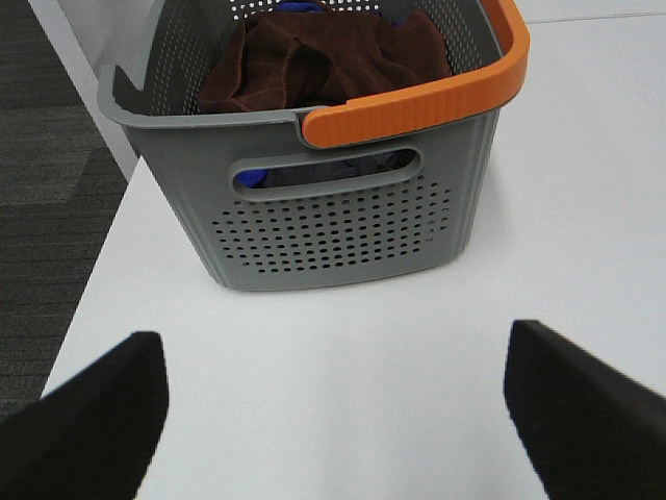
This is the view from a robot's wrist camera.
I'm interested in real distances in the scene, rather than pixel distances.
1. Can you estimate how far the point at (x=351, y=458) is from the point at (x=342, y=245)?
14.5 centimetres.
2. From the viewpoint of this shot, is the point at (x=240, y=225) under 20 centimetres away?
Nope.
3. distance camera the point at (x=342, y=245)
38.3 centimetres.
4. How far into the scene is the point at (x=290, y=128), counting from the camera?
28.5 centimetres.
5. For this image, is the point at (x=351, y=458) less than 20 centimetres away from the camera?
Nope.
6. Looking at this photo, is the point at (x=567, y=157) farther from the camera than the point at (x=162, y=410)?
Yep.
